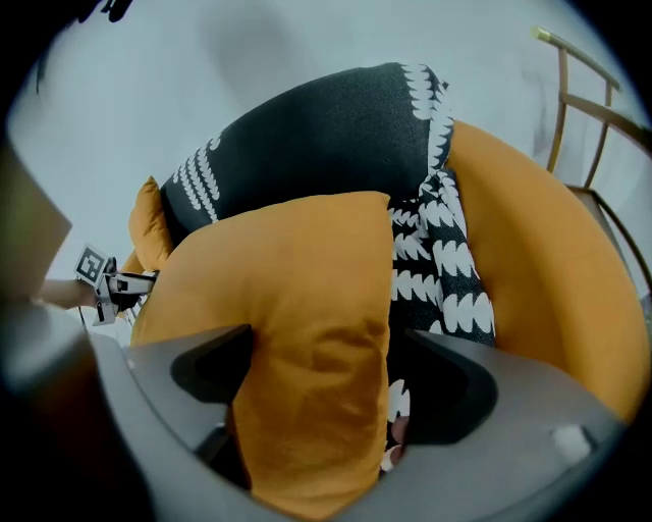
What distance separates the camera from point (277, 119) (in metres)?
0.238

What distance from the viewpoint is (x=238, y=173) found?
318 millimetres

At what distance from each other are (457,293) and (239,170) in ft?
1.507

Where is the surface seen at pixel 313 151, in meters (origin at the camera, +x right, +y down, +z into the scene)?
(-0.024, -0.196, 0.259)

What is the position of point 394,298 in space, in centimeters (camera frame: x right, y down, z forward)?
(8.1, 5.1, 17.0)

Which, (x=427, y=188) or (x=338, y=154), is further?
(x=338, y=154)

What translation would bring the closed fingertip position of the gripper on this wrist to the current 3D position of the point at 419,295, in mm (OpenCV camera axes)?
(116, -6, 54)

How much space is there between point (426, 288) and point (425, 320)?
0.143ft

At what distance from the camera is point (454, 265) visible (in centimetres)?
14.4

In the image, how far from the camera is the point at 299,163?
0.914ft

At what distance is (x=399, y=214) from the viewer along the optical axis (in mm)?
280

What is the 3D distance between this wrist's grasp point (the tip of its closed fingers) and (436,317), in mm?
134

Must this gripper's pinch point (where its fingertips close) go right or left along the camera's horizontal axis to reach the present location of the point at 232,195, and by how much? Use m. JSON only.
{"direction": "left", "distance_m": 0.240}

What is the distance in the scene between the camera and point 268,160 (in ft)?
0.943

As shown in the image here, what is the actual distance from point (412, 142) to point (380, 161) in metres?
0.065

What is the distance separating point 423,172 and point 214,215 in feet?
1.847

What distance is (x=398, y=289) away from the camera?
0.175 meters

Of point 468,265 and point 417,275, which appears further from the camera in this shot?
point 417,275

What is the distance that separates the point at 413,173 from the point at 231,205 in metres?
0.441

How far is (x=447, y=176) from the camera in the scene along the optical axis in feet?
0.557

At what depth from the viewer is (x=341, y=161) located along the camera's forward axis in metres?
0.258

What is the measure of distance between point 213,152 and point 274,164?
7.72 inches

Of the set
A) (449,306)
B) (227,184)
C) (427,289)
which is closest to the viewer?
(449,306)

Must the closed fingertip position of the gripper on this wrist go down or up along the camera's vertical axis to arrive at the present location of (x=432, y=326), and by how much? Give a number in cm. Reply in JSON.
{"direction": "down", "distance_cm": 2.3}

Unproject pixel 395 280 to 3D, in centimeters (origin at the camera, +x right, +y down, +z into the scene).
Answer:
(8.8, 3.2, 18.3)

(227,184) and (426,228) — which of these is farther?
(227,184)

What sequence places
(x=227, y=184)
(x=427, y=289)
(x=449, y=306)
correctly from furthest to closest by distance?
(x=227, y=184) > (x=427, y=289) > (x=449, y=306)
